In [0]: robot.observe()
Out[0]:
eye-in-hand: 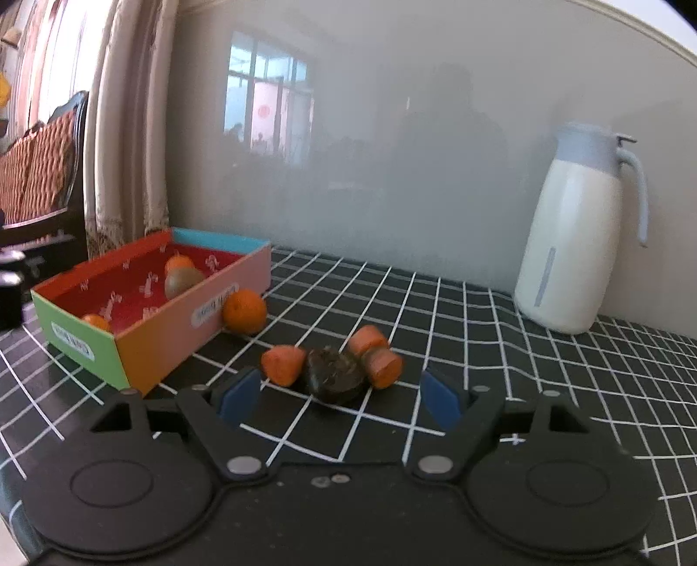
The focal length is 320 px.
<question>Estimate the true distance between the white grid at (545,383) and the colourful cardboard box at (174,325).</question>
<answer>33.8 cm</answer>
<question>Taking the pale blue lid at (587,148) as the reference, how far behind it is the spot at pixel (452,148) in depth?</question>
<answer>16.6 cm</answer>
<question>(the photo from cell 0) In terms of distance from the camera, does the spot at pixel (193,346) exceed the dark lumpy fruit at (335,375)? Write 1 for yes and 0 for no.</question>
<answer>1</answer>
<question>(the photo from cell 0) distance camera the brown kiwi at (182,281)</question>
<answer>30.0 cm</answer>
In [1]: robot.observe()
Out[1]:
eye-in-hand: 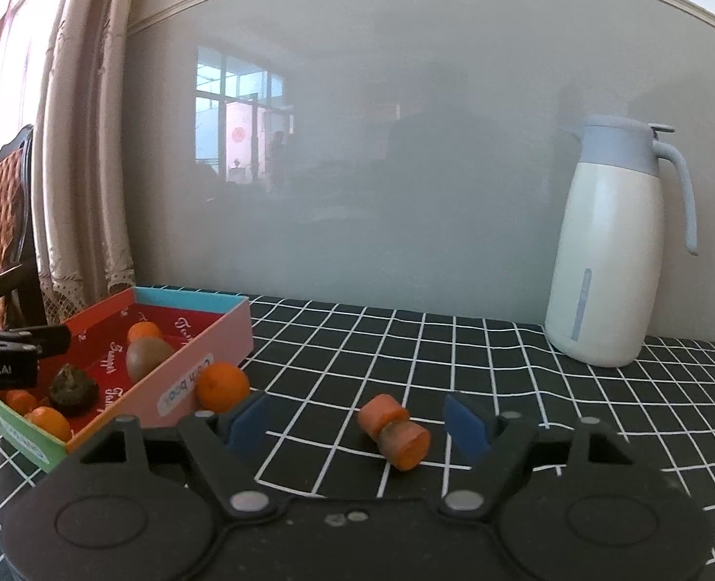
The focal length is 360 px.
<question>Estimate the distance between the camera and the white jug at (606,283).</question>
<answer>30.5 cm</answer>
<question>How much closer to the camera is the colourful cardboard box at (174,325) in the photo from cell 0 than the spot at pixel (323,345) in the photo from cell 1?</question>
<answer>15.2 cm</answer>
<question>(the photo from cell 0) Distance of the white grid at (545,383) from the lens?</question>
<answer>26.1 cm</answer>
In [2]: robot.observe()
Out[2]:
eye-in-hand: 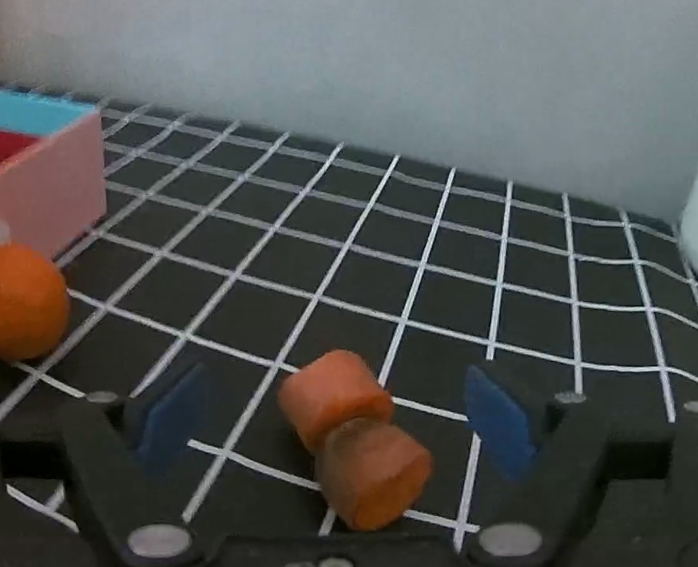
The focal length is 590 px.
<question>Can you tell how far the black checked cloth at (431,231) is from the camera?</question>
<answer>32.2 cm</answer>
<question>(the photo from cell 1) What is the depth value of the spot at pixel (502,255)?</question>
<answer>45.2 cm</answer>
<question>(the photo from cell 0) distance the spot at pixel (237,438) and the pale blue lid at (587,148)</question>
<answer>43.0 cm</answer>
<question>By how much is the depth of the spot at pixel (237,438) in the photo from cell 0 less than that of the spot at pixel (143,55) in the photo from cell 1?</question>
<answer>45.4 cm</answer>
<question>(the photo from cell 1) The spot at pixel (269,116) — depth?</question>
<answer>49.2 cm</answer>
